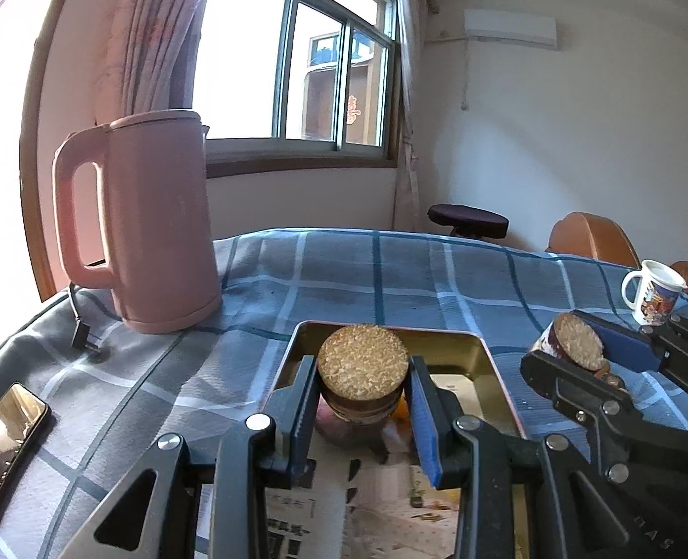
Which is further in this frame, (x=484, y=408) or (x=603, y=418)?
(x=484, y=408)

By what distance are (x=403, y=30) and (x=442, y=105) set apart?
76.3 cm

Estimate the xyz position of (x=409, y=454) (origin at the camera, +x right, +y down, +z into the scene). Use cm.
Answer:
(4.1, 11.3, 17.0)

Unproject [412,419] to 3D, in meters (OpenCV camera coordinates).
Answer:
(0.023, 0.047, 0.093)

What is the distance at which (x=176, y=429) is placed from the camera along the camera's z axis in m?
0.17

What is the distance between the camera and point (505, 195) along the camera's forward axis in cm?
220.1

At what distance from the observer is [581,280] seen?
1.266 ft

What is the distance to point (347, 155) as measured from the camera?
182.2 centimetres

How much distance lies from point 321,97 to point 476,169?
143.6 centimetres

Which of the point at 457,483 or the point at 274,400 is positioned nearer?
the point at 457,483

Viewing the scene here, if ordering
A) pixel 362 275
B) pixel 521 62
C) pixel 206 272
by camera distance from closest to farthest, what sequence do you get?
pixel 206 272 < pixel 362 275 < pixel 521 62

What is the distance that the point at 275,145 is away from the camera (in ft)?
4.39

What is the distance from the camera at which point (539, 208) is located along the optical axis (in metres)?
2.06

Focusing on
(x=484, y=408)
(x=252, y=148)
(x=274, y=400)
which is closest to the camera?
(x=274, y=400)

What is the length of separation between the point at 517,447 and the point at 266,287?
33.8 cm

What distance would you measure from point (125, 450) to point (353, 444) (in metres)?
0.16

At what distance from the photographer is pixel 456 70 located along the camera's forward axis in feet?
6.65

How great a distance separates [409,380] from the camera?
0.10 meters

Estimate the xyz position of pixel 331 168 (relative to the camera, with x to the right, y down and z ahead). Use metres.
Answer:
(-0.075, -0.638, 1.669)

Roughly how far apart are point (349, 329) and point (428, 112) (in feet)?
9.04

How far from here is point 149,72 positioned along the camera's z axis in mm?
587

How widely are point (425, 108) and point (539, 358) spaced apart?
277.0 cm

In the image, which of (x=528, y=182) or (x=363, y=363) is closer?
(x=363, y=363)
